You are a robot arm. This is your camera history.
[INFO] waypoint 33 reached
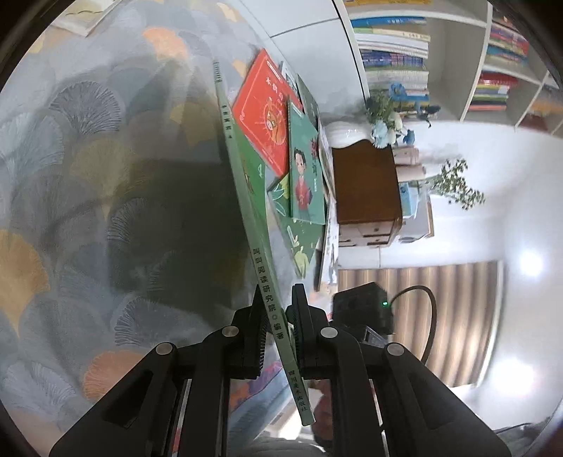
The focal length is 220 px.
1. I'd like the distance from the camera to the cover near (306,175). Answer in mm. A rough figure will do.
379 mm
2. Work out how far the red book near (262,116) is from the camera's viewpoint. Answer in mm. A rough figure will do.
265 mm
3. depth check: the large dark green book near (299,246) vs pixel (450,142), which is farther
pixel (450,142)
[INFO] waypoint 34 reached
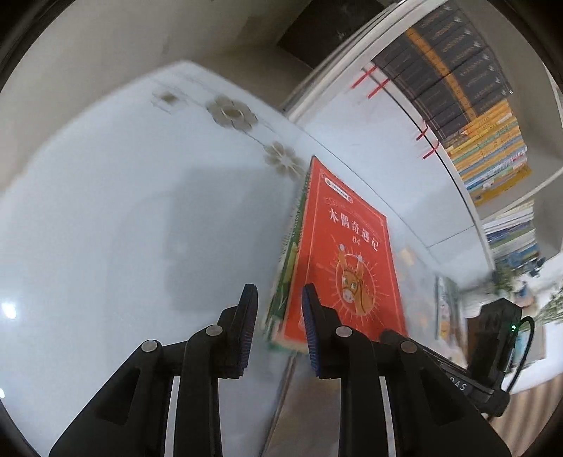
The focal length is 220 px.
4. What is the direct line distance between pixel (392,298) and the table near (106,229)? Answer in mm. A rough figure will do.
325 mm
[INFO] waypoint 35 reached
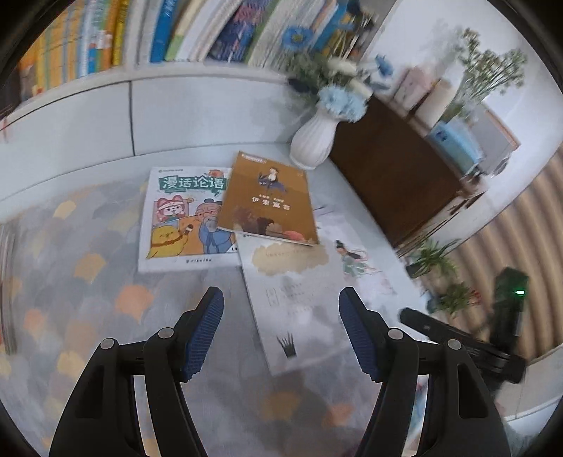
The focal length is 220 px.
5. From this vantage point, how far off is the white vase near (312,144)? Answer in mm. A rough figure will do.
445 mm
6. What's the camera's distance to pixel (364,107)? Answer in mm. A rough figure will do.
356 mm
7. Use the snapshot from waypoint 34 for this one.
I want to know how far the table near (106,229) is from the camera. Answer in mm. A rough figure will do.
142 mm
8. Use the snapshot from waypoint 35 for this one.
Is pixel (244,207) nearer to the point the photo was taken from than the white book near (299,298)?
nope
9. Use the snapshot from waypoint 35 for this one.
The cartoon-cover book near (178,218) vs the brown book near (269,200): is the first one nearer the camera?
yep
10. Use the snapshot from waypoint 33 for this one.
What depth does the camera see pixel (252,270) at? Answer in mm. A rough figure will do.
239 mm
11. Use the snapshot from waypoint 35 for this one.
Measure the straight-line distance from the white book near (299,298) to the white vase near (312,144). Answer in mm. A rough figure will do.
328 mm
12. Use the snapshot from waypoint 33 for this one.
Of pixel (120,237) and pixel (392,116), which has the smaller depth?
pixel (120,237)
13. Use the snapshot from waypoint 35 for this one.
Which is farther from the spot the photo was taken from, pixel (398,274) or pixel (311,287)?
pixel (398,274)
